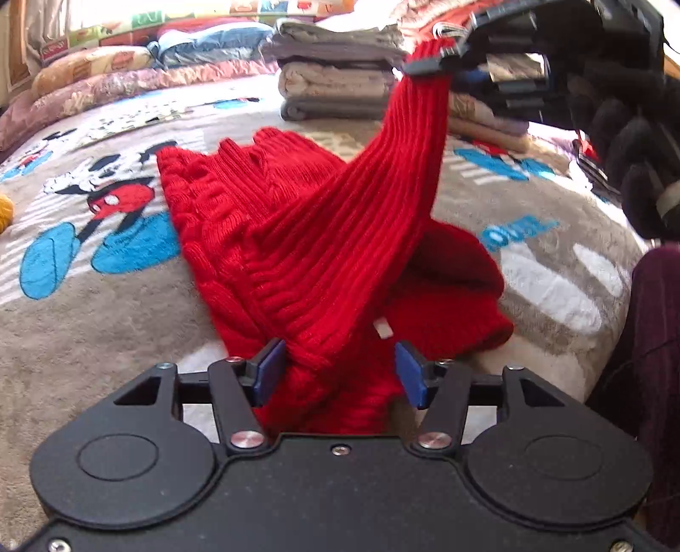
Is it the red knit sweater at <323, 238> or pixel <150, 380> that's farther from the camera? Answer in a sentence.
Of the red knit sweater at <323, 238> and pixel <150, 380>, the camera is farther from the red knit sweater at <323, 238>.
What is the depth value of pixel <406, 423>? Tell me briefly.
Pixel <406, 423> sits 14.3 centimeters from the camera.
Checking: how far is the cartoon-print blanket at <106, 306> from the red knit sweater at <323, 238>? Answer in a sentence.
A string stretched from the cartoon-print blanket at <106, 306> to the red knit sweater at <323, 238> would measure 15.9 centimeters.
